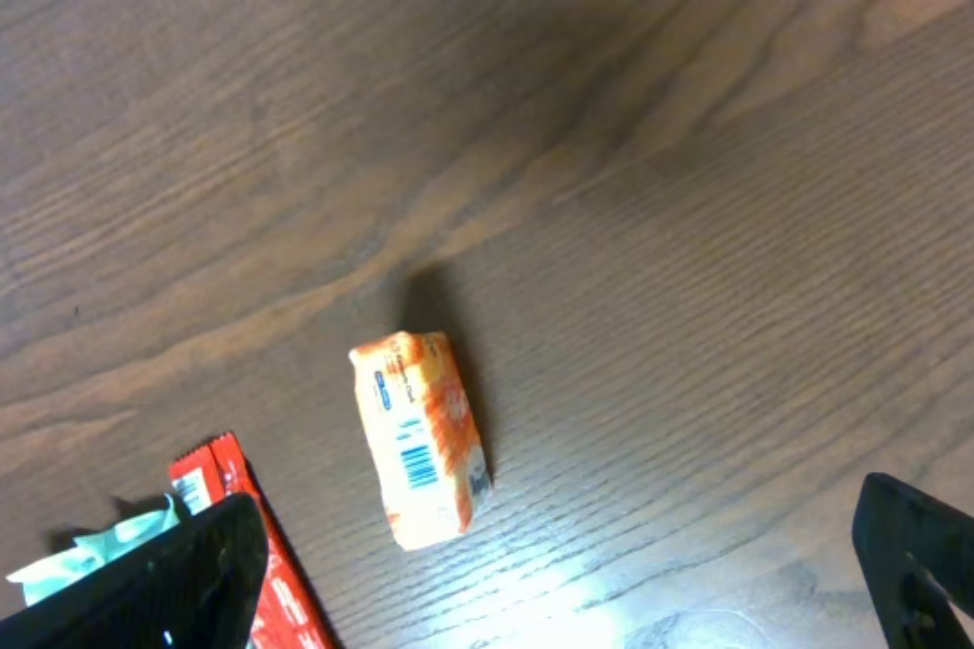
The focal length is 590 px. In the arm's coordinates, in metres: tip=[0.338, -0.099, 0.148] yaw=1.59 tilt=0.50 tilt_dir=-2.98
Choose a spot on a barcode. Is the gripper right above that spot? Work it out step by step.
Barcode: pixel (188, 485)
Going straight down, the gripper lands at: (577, 426)
Offset right in the image ≈ -0.176 m
Offset up in the image ≈ -0.029 m
Image right, in the arm's axes = (cos(yaw), sin(yaw)) = (cos(1.59), sin(1.59)) = (-0.019, 1.000)
Image up, in the arm's axes = (-sin(yaw), cos(yaw)) = (-1.000, -0.019)
Move = offset right * image right + offset up * image up = -0.176 * (-0.019, 1.000) + (-0.029) * (-1.000, -0.019) = (0.032, -0.175) m
Goal = tip + move = (0.338, -0.099) + (0.032, -0.175) = (0.370, -0.274) m
Length of the move = sqrt(0.032^2 + (-0.175)^2) = 0.178 m
Lined up (within 0.02 m)? 0.178 >= 0.02, so no
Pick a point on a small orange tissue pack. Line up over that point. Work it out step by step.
Small orange tissue pack: pixel (421, 431)
Going straight down, the gripper lands at: (577, 426)
Offset right in the image ≈ -0.052 m
Offset up in the image ≈ 0.004 m
Image right, in the arm's axes = (cos(yaw), sin(yaw)) = (cos(1.59), sin(1.59)) = (-0.019, 1.000)
Image up, in the arm's axes = (-sin(yaw), cos(yaw)) = (-1.000, -0.019)
Move = offset right * image right + offset up * image up = -0.052 * (-0.019, 1.000) + 0.004 * (-1.000, -0.019) = (-0.003, -0.052) m
Goal = tip + move = (0.338, -0.099) + (-0.003, -0.052) = (0.335, -0.151) m
Length of the move = sqrt((-0.003)^2 + (-0.052)^2) = 0.052 m
Lined up before moving (within 0.02 m)? 0.052 >= 0.02, so no
